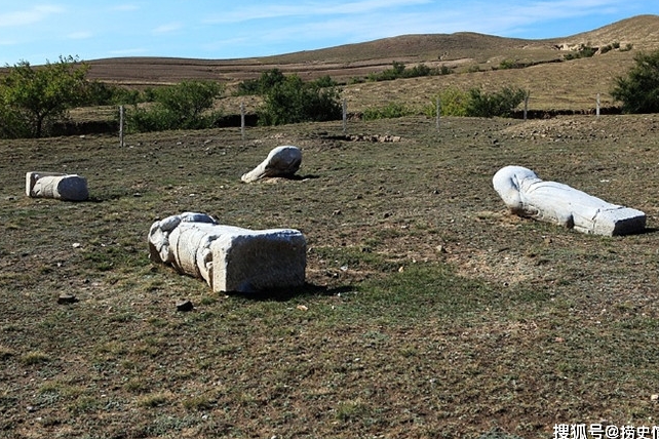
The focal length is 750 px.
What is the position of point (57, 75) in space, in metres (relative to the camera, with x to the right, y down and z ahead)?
(-10.47, -5.56, 28.94)

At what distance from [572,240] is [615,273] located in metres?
1.78

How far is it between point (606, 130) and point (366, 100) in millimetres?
26037

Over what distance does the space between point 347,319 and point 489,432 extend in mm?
2632

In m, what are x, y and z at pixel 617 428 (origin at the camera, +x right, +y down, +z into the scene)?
(1.97, 1.43, 5.12)

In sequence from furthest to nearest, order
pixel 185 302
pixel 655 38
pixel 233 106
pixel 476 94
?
pixel 655 38 > pixel 233 106 > pixel 476 94 > pixel 185 302

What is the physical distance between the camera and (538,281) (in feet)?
28.7

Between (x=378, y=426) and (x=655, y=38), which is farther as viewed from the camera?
(x=655, y=38)

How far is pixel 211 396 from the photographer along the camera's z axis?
5.81 metres

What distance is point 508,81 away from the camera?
5302cm

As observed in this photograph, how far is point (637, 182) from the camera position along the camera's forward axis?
14.8 m

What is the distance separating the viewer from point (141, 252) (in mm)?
10546

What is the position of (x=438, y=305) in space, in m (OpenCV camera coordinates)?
(1.17, 0.92, 8.02)

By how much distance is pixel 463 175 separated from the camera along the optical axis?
1653 centimetres

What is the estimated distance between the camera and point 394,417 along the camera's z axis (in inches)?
211

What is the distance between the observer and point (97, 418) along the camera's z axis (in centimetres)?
550

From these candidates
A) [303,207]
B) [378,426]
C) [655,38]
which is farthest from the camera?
[655,38]

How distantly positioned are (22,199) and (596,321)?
12.0 metres

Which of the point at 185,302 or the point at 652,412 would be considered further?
the point at 185,302

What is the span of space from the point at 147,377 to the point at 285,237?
8.70ft

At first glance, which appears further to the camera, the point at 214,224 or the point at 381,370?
the point at 214,224

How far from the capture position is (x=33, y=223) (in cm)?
1270

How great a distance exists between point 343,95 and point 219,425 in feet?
145
